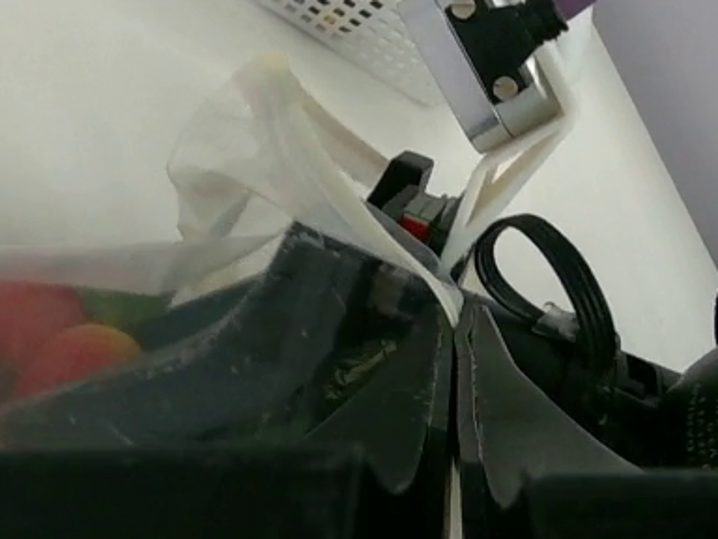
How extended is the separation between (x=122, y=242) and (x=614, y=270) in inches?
14.05

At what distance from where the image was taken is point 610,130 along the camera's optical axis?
59.8 cm

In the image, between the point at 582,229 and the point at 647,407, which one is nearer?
the point at 647,407

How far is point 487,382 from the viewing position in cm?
10.1

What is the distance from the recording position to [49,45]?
0.374 metres

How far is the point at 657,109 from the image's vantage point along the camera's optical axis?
650mm

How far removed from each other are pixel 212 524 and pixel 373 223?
124 mm

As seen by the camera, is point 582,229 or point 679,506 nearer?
point 679,506

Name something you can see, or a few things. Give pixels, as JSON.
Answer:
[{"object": "food", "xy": [17, 320]}]

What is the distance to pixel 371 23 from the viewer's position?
41.2 centimetres

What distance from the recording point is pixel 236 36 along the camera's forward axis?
43.2 cm

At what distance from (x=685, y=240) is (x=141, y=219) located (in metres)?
0.453

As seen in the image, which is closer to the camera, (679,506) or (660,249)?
(679,506)

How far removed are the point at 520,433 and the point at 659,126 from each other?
0.648 meters

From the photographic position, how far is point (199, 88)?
0.408 metres

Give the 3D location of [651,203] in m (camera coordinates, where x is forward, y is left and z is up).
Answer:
(0.595, -0.249, 0.056)

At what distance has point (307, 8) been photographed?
424 mm

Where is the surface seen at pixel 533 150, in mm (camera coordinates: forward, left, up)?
(160, -39, 27)
